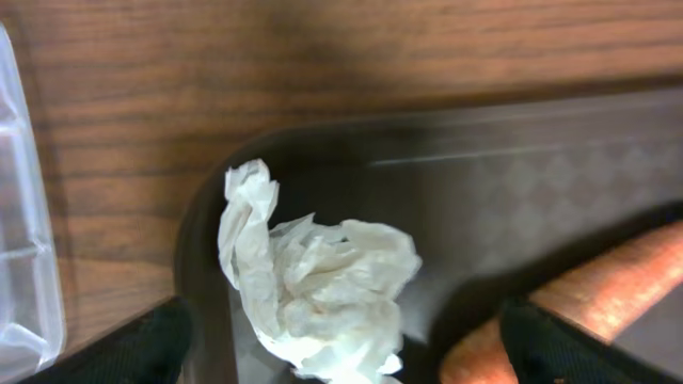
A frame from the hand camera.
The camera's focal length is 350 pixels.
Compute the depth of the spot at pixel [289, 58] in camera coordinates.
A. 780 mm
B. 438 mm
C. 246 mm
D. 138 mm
D
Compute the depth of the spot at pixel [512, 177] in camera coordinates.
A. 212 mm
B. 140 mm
B
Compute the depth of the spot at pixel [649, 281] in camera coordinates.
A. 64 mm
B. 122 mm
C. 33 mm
B
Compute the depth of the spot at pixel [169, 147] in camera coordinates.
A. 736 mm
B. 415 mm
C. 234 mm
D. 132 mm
D
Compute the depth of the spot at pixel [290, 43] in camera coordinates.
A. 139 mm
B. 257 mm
A
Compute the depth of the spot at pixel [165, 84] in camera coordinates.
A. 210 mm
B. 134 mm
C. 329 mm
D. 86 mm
B
